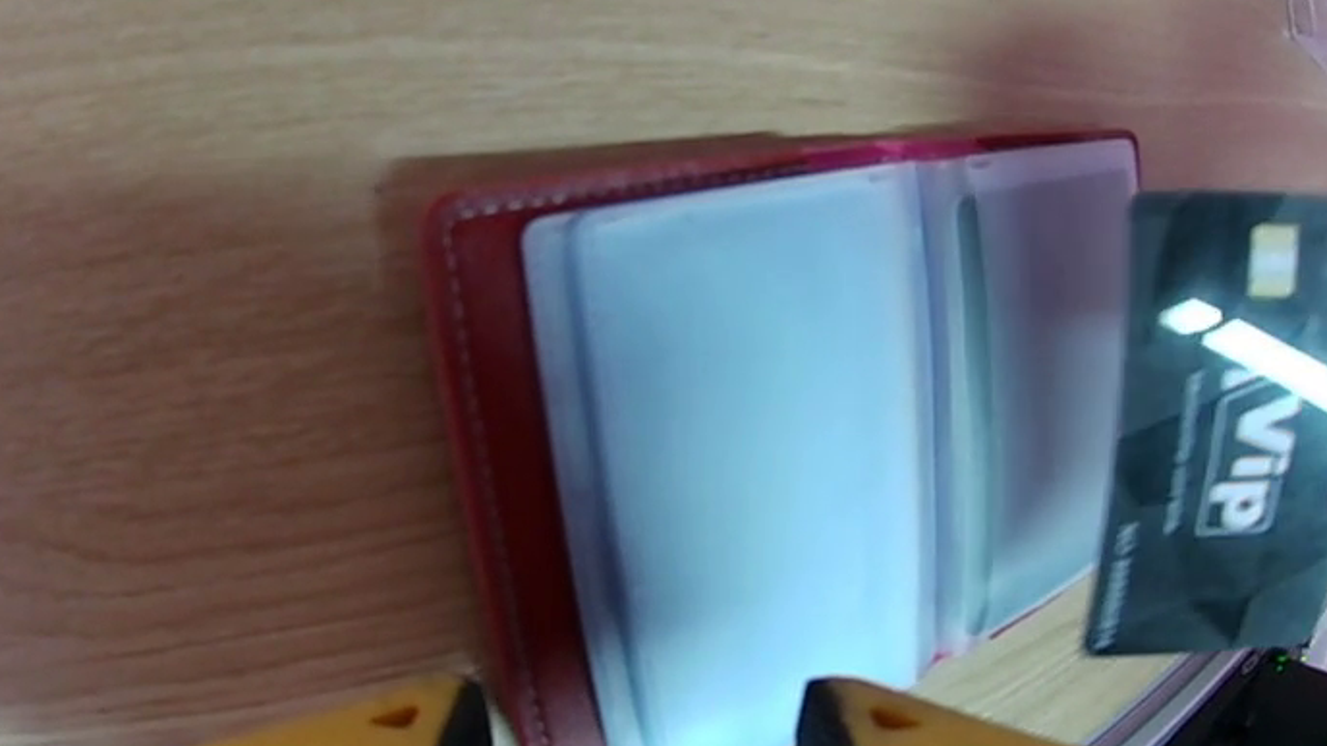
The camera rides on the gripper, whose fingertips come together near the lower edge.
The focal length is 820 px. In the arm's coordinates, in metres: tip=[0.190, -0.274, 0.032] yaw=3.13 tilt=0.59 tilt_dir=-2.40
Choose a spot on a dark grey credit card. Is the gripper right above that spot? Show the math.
Dark grey credit card: at (1258, 317)
Where the gripper would land: (587, 650)
Gap right in the image ≈ 0.095 m
Gap up in the image ≈ 0.046 m
Image right, in the arm's axes = (cos(yaw), sin(yaw)) = (cos(3.13), sin(3.13)) = (-1.000, 0.012)
Image up, in the arm's axes = (-sin(yaw), cos(yaw)) = (-0.012, -1.000)
Move = gap right · image right + gap up · image up = 0.095 · (-1.000, 0.012) + 0.046 · (-0.012, -1.000) = (-0.096, -0.045) m
Target = tip + move = (0.190, -0.274) + (-0.096, -0.045) = (0.094, -0.319) m
Length of the move = √((-0.096)² + (-0.045)²) = 0.106 m
Lined up (within 0.02 m)? 0.106 ≥ 0.02, so no
